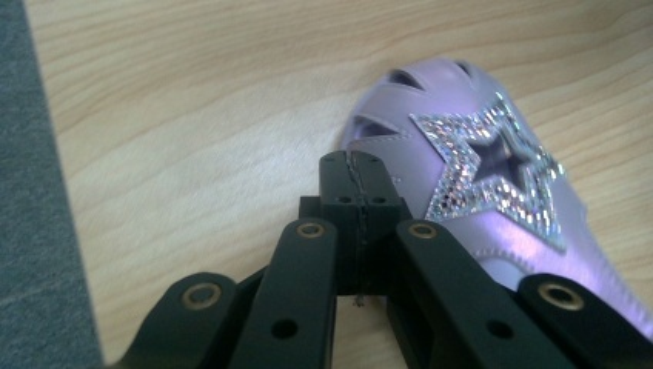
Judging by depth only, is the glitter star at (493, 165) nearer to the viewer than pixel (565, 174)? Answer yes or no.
Yes.
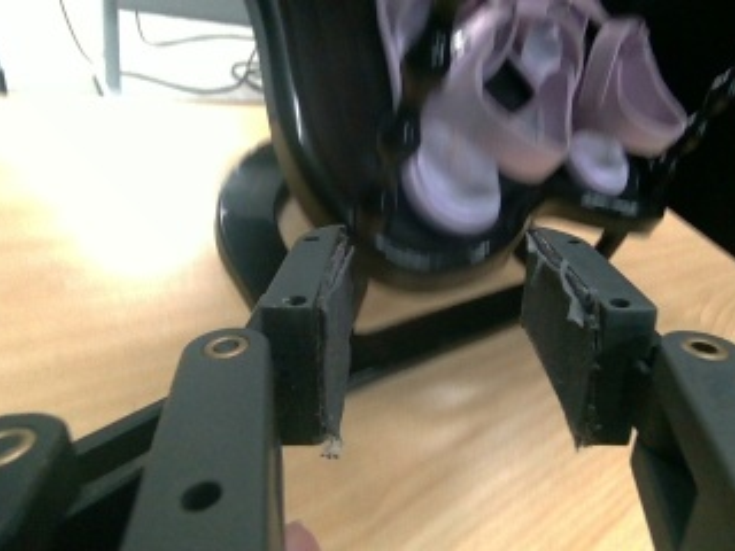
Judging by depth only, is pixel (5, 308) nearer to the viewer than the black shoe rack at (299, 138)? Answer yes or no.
No.
